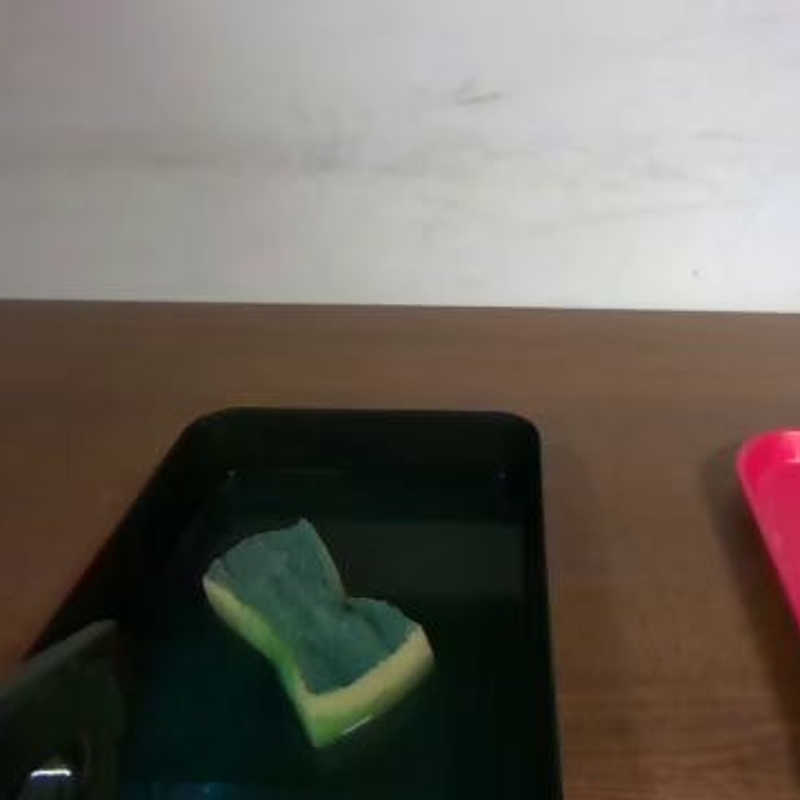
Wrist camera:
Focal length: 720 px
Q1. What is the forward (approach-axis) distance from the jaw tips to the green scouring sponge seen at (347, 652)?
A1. About 13.2 centimetres, forward only.

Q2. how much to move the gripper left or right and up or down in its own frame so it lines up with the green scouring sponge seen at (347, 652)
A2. The sideways and vertical offset from the gripper's axis to the green scouring sponge seen at (347, 652) is 5.6 centimetres to the left and 13.3 centimetres down.

